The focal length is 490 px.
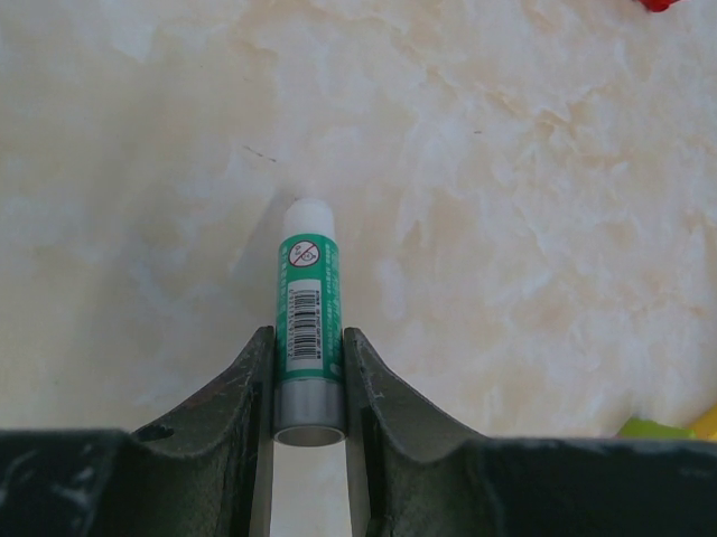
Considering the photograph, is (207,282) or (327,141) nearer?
(207,282)

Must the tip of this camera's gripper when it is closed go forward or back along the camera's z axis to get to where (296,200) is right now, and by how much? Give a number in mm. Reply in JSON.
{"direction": "forward", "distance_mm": 26}

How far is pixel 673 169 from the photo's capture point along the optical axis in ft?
1.041

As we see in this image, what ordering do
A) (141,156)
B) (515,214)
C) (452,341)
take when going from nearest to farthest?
(141,156) < (452,341) < (515,214)

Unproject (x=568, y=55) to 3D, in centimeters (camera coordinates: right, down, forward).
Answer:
(11.0, -11.2, 26.0)

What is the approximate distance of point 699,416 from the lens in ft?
1.100

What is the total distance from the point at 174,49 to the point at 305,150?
0.054 meters

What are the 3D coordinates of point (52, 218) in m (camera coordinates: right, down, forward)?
(-0.088, -0.014, 0.132)

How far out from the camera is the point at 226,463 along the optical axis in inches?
2.48

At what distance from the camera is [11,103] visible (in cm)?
12.7

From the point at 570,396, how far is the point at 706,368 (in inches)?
5.81

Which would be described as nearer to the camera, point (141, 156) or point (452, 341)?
point (141, 156)

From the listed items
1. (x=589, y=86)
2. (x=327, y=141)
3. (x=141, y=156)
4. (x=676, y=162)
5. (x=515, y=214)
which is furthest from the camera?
(x=676, y=162)

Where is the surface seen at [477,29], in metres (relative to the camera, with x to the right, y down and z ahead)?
(0.054, -0.109, 0.224)

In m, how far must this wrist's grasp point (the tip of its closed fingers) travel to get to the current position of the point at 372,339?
0.048

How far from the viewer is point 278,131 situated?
0.170 m

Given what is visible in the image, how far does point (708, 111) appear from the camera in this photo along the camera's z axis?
34.3 centimetres

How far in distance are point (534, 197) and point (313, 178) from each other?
12.3cm

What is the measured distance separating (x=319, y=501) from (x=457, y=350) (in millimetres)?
86

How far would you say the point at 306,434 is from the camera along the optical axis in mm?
119

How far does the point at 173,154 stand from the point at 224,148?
0.057 feet

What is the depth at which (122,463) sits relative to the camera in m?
0.037

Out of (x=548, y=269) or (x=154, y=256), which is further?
(x=548, y=269)

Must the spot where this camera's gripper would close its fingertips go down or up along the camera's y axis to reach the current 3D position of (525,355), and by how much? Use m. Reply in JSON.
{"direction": "down", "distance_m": 0.021}

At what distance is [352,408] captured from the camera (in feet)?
0.384

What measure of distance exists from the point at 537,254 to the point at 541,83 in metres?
0.086

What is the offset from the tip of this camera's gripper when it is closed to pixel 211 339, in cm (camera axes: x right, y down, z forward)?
(-3.5, 0.2, 0.9)
